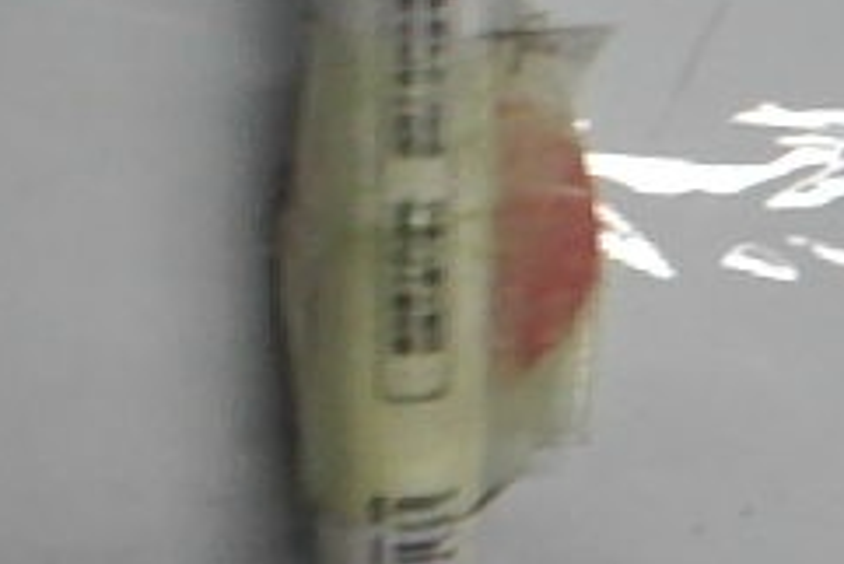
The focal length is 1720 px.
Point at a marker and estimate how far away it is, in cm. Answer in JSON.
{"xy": [436, 208], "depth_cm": 14.6}
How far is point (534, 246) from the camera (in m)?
0.158
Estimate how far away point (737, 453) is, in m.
0.178
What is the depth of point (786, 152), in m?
0.172
